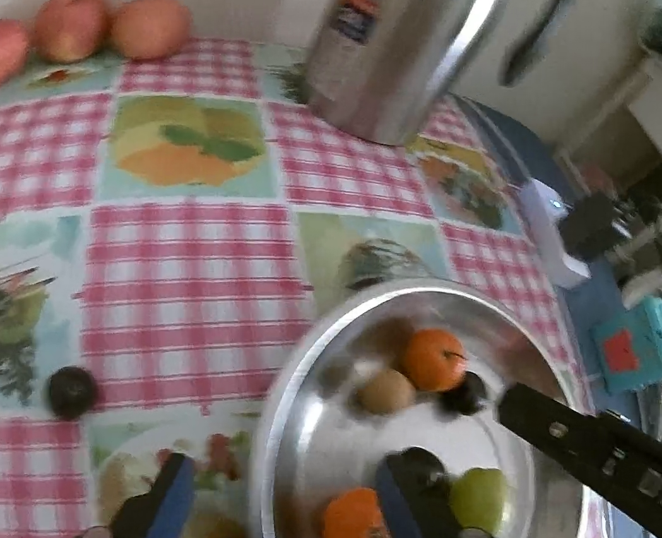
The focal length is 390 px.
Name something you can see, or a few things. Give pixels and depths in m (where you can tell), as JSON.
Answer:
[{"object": "dark plum", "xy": [73, 393], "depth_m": 0.129}, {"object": "bench", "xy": [187, 268], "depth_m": 0.199}, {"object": "apples", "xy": [71, 25]}]

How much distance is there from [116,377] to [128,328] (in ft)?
0.084

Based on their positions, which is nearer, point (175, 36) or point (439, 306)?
point (439, 306)

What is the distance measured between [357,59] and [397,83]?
37mm

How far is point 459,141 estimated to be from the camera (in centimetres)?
39.6

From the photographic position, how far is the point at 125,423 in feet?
0.483

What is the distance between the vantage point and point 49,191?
0.191m

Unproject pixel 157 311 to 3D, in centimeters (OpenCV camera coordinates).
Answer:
(-8.7, 1.9, 18.1)

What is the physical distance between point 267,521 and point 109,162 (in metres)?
0.227

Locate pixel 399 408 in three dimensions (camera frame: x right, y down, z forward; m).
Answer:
(0.036, 0.069, 0.185)

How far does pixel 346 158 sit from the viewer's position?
297 mm

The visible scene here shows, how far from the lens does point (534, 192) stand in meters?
0.369

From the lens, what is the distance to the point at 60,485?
4.72 inches

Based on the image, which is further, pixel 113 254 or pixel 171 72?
pixel 171 72

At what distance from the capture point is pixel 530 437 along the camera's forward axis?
12.1 centimetres

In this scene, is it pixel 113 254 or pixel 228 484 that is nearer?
pixel 228 484

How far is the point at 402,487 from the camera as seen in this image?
0.285ft

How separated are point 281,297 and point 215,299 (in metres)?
0.036
